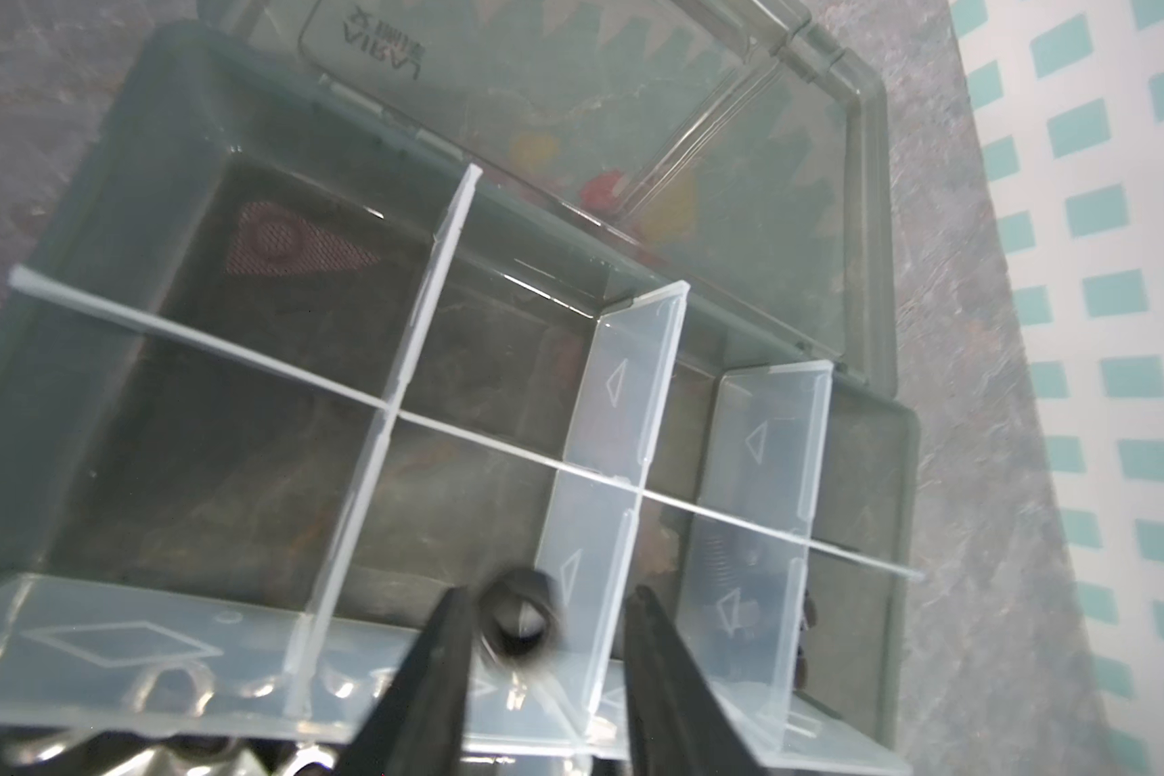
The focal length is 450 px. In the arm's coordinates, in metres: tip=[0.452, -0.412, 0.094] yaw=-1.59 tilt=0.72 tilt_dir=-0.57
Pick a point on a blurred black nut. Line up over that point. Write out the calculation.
Blurred black nut: at (518, 619)
Where the gripper would land: (454, 539)
Offset right in the image: about 0.016 m
Offset up in the image: about -0.021 m
Image right, in the arm's axes = (cos(yaw), sin(yaw)) = (cos(-1.59), sin(-1.59)) = (-0.019, -1.000)
Image up, in the arm's axes = (-sin(yaw), cos(yaw)) = (1.000, -0.019)
Move = offset right * image right + offset up * image up = 0.016 * (-0.019, -1.000) + (-0.021) * (1.000, -0.019) = (-0.021, -0.016) m
Goal = tip + move = (0.452, -0.412) + (-0.021, -0.016) = (0.431, -0.428) m
Length of the move = sqrt((-0.021)^2 + (-0.016)^2) = 0.026 m
Already lined up (within 0.02 m)? 0.026 >= 0.02, so no
